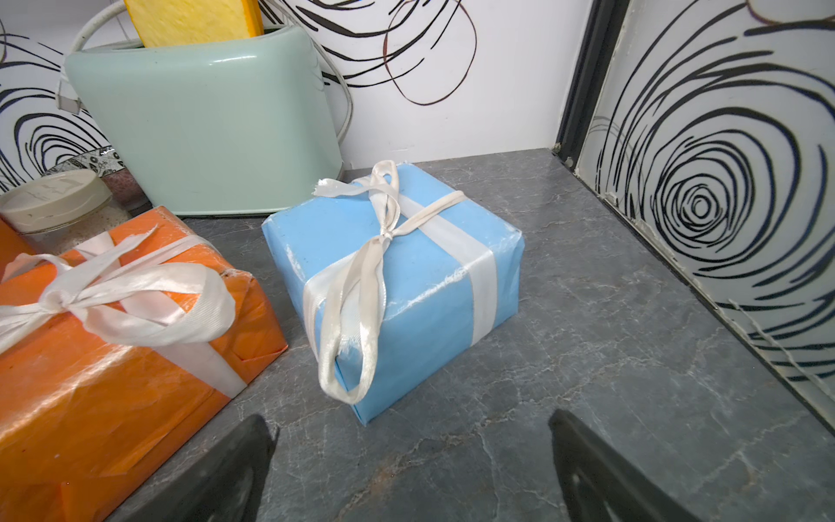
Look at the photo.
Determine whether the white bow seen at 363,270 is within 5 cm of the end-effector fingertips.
No
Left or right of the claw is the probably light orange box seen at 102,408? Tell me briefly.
Looks like left.
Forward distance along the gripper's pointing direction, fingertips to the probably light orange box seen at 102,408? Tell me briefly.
2.9 cm from the fingertips.
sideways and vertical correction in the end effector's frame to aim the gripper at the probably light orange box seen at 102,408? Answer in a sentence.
Shift 14.3 cm to the left and 3.0 cm down.
